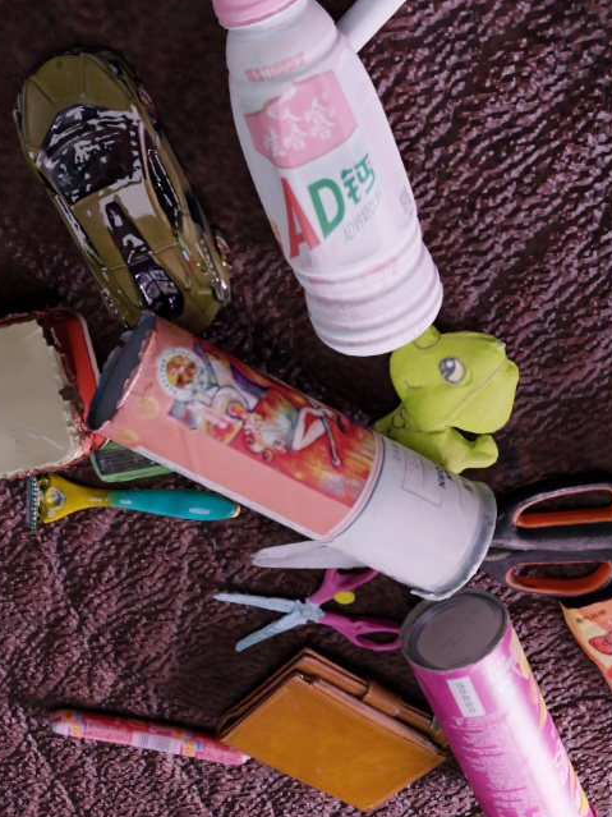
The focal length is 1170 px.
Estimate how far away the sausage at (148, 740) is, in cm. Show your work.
Opposite edges: (48, 719), (247, 754)
Actual size parallel to the image plane ~ 14.4 cm
Apparent size = sqrt((247 - 48)**2 + (754 - 719)**2) = 202 px
Distance from the camera = focal length * actual size / apparent size = 1170 * 14.4 / 202 = 83.4 cm
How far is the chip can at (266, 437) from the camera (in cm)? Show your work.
Opposite edges: (98, 383), (471, 577)
Actual size parallel to the image plane ~ 22.2 cm
Apparent size = sqrt((471 - 98)**2 + (577 - 383)**2) = 420 px
Distance from the camera = focal length * actual size / apparent size = 1170 * 22.2 / 420 = 61.8 cm
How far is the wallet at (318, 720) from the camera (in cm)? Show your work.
Opposite edges: (256, 689), (423, 775)
Actual size parallel to the image plane ~ 12.9 cm
Apparent size = sqrt((423 - 256)**2 + (775 - 689)**2) = 188 px
Distance from the camera = focal length * actual size / apparent size = 1170 * 12.9 / 188 = 80.3 cm
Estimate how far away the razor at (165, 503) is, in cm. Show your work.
Opposite edges: (26, 517), (239, 507)
Actual size parallel to the image plane ~ 12.9 cm
Apparent size = sqrt((239 - 26)**2 + (517 - 507)**2) = 213 px
Distance from the camera = focal length * actual size / apparent size = 1170 * 12.9 / 213 = 70.9 cm
